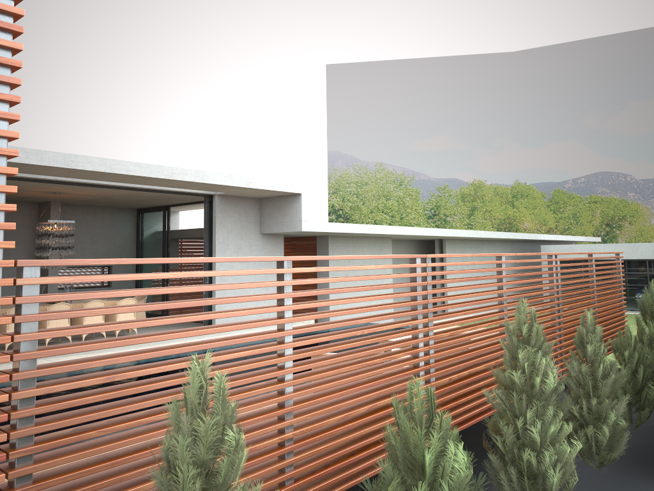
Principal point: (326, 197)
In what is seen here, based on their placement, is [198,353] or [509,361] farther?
[198,353]

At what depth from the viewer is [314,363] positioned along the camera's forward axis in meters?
4.07

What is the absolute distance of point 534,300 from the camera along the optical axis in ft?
24.0

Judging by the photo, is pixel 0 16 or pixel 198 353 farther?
pixel 198 353

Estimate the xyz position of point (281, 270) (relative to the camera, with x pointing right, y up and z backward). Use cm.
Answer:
(-31, -50, -390)

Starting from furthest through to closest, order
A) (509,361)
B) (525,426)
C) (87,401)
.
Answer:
(509,361) → (525,426) → (87,401)

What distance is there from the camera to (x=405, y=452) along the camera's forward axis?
3.59 metres

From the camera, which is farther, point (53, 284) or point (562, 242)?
point (562, 242)

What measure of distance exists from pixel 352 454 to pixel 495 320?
2.82 m

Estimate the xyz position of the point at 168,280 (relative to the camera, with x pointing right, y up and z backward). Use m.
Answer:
(-4.54, -2.35, -16.15)

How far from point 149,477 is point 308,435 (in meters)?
1.30

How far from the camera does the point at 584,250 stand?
2430 cm

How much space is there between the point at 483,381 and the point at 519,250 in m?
22.8

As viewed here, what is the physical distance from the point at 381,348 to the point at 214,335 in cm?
868

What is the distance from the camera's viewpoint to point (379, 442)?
467 cm

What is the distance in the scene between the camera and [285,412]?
3.82 m

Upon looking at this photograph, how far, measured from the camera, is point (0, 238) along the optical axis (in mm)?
2596

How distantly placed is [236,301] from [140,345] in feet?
28.8

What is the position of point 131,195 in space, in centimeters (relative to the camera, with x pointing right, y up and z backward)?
(-473, 7, -1363)

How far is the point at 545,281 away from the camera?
2529 centimetres

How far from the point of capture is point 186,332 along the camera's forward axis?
3.27 m

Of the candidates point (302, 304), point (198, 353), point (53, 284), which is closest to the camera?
point (302, 304)

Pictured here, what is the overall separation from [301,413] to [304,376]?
0.26 metres
